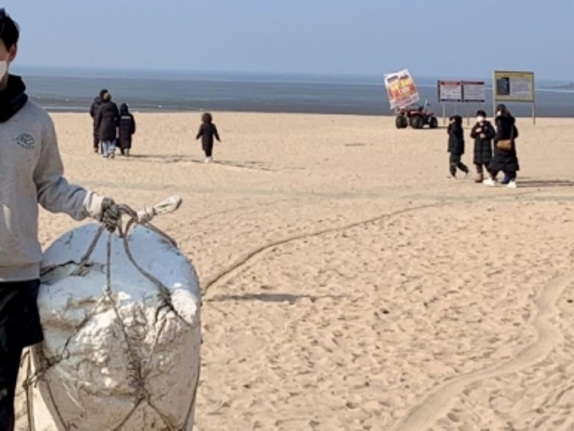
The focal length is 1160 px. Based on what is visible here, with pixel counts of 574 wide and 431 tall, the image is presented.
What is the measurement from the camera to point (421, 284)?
10.8 m

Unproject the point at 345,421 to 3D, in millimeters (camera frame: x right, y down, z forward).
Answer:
(338, 1184, 6677)

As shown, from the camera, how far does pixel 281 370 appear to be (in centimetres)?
774

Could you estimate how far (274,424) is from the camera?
258 inches

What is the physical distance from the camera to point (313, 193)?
1940 cm

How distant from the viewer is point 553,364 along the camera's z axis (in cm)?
814

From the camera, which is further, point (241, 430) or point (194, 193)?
point (194, 193)

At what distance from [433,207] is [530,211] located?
161 centimetres

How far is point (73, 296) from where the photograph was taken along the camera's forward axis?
4786mm

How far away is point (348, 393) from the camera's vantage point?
7.25m

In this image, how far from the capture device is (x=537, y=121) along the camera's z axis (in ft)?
168

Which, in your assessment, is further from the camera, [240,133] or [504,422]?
[240,133]

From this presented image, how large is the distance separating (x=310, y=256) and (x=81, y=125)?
2769 centimetres

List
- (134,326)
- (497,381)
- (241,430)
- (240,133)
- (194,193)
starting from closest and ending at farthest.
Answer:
(134,326), (241,430), (497,381), (194,193), (240,133)

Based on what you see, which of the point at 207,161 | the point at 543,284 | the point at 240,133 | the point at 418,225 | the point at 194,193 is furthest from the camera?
the point at 240,133

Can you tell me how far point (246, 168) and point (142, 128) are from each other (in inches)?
529

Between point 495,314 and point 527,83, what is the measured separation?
113ft

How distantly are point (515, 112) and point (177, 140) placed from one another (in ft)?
143

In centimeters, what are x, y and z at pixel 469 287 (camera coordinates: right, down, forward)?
(168, 66, 1071)

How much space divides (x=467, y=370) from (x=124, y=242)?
142 inches

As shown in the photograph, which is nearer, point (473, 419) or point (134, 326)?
point (134, 326)

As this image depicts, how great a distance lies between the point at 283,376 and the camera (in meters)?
7.57

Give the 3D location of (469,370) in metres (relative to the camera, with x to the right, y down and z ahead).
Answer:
(1.24, 1.06, 7.91)
